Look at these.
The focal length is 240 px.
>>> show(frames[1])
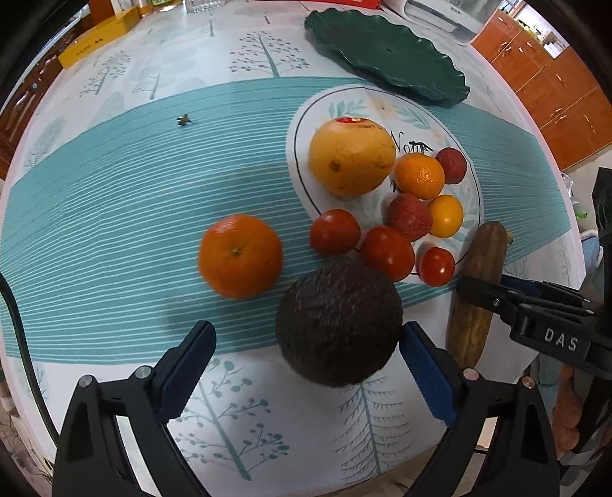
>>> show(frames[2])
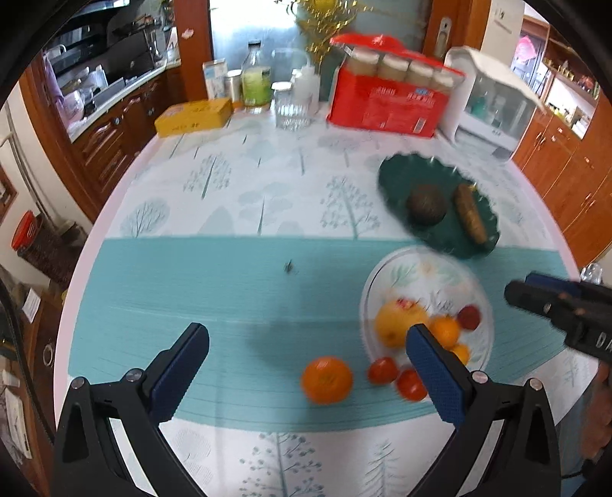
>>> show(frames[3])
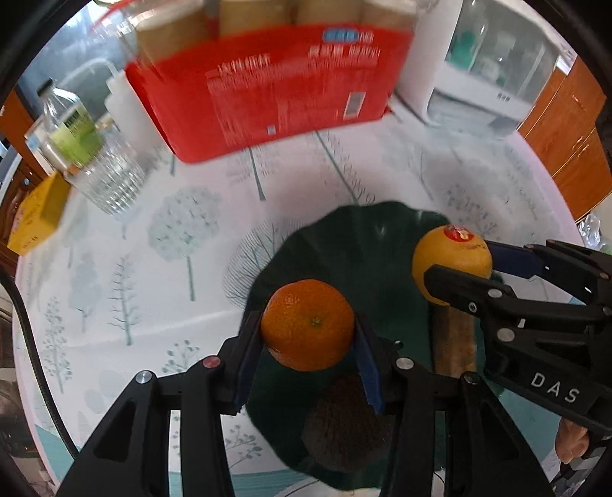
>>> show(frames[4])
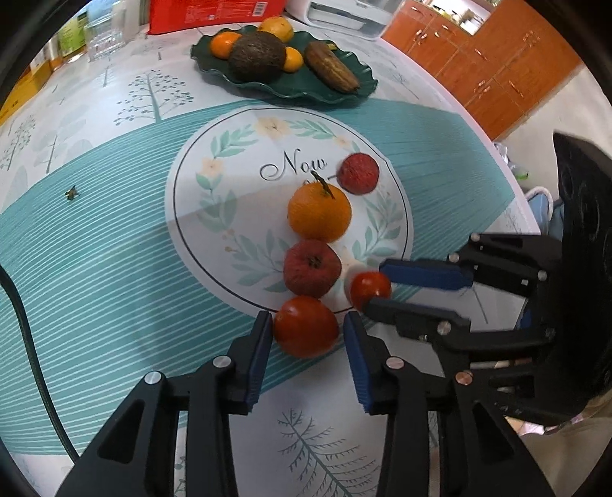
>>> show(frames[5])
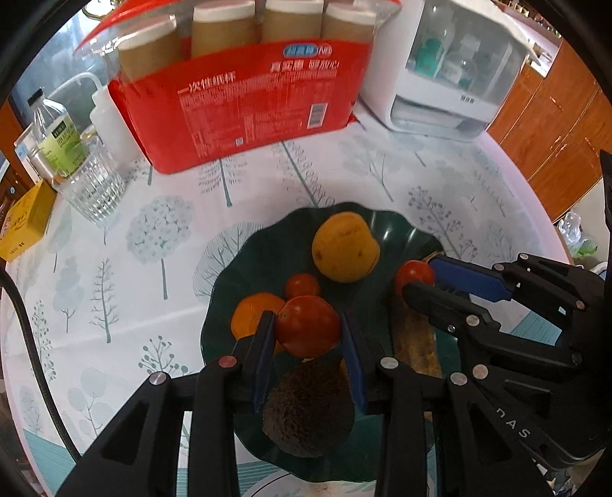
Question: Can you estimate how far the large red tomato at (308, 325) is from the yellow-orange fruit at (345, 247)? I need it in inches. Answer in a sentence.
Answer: The straight-line distance between the yellow-orange fruit at (345, 247) and the large red tomato at (308, 325) is 2.9 inches.

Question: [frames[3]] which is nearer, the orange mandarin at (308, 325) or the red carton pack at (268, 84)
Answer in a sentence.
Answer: Out of the orange mandarin at (308, 325) and the red carton pack at (268, 84), closest to the camera is the orange mandarin.

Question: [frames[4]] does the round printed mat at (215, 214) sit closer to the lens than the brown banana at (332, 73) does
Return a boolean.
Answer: true

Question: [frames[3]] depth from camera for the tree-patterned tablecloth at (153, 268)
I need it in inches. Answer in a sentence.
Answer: The estimated depth of the tree-patterned tablecloth at (153, 268) from the camera is 7.7 inches.

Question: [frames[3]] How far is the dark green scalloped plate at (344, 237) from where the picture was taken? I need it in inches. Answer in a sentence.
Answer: Measured from the camera, the dark green scalloped plate at (344, 237) is 7.4 inches away.

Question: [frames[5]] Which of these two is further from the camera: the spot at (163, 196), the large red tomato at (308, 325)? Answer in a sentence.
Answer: Of the pair the spot at (163, 196) and the large red tomato at (308, 325), the one farther out is the spot at (163, 196).

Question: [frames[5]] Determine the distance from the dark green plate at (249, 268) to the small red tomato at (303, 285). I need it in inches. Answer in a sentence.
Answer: The direct distance between the dark green plate at (249, 268) and the small red tomato at (303, 285) works out to 1.9 inches.

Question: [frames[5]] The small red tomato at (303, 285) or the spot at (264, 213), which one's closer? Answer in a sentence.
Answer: Between the spot at (264, 213) and the small red tomato at (303, 285), the one more in the foreground is the small red tomato at (303, 285).

